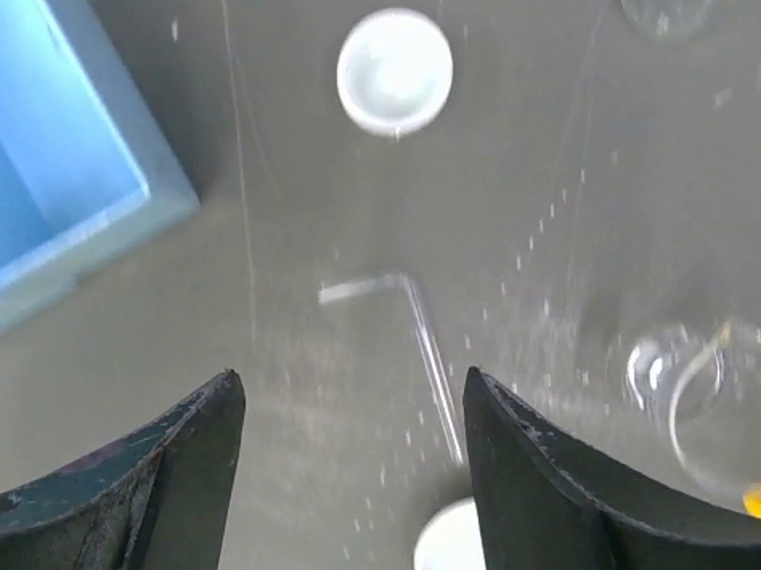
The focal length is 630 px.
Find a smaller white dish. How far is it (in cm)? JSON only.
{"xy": [395, 65], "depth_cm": 25.2}
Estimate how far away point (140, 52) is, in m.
0.290
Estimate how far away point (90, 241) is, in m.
0.246
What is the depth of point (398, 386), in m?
0.300
